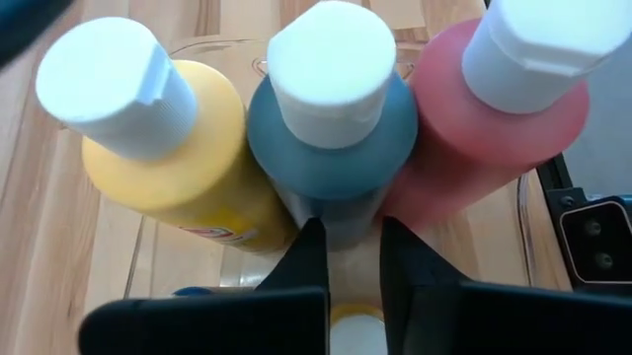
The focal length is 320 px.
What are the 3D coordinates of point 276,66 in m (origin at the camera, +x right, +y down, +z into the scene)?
(-0.009, -0.023, 0.065)

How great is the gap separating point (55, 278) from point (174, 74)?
9.04 inches

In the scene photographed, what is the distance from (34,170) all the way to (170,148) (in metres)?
0.249

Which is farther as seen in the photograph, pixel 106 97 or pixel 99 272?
pixel 99 272

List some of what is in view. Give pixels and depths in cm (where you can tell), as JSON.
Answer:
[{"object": "blue-grey bottle", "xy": [341, 222]}, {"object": "yellow bottle", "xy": [163, 159], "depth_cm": 8.5}]

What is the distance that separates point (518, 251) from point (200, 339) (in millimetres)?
228

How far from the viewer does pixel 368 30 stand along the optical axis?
6.6 cm

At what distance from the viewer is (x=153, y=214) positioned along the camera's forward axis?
9.5 cm

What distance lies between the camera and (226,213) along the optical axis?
0.110 meters

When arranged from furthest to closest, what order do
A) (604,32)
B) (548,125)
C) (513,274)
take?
(513,274) → (548,125) → (604,32)

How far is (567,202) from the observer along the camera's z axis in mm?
215

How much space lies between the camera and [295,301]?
0.130 ft

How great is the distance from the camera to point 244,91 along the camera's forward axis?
263 mm

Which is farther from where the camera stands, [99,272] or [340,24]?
[99,272]

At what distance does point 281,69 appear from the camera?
0.065 metres

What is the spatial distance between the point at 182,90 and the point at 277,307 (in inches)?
2.45

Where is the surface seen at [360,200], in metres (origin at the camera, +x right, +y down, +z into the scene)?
(0.013, 0.006, 0.096)

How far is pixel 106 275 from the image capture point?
0.725 feet
